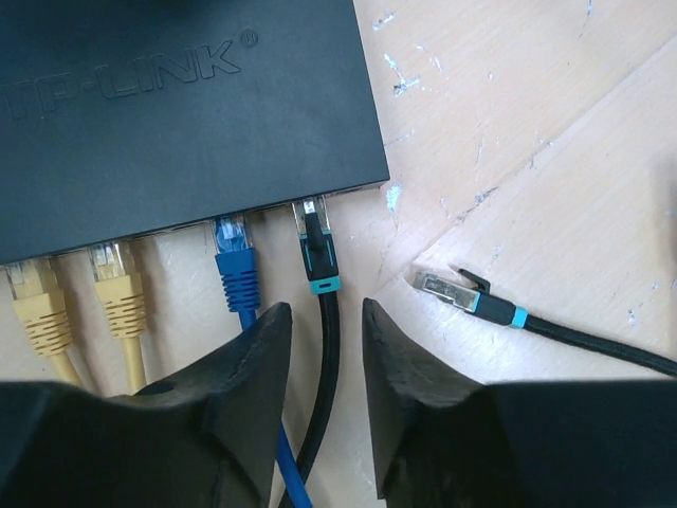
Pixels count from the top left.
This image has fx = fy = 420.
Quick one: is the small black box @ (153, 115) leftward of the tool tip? yes
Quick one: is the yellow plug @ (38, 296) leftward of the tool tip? yes
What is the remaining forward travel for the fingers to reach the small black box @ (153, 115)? about 3.8 centimeters
